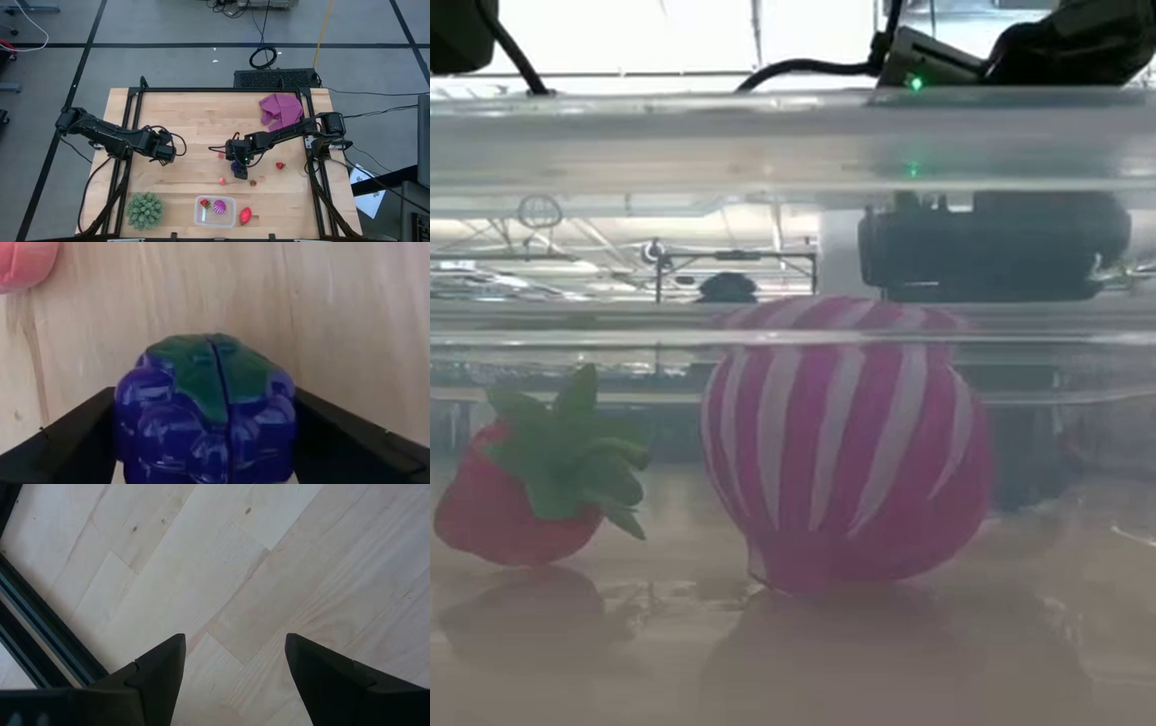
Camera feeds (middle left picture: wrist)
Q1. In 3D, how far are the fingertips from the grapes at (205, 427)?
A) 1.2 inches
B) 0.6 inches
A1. A)

